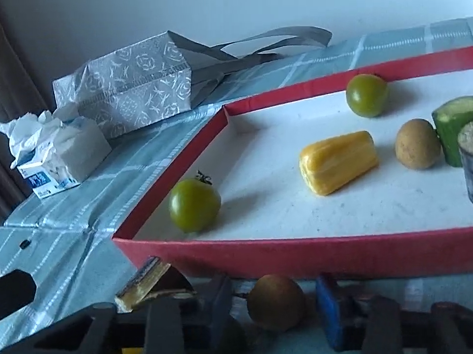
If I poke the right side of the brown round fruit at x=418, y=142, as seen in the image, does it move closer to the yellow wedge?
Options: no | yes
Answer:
yes
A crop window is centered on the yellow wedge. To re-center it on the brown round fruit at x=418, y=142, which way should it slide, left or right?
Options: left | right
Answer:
right
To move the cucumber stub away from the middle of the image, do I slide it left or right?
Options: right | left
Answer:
right
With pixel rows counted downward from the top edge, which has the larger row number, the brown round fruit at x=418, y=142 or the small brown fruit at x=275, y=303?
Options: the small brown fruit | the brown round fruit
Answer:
the small brown fruit
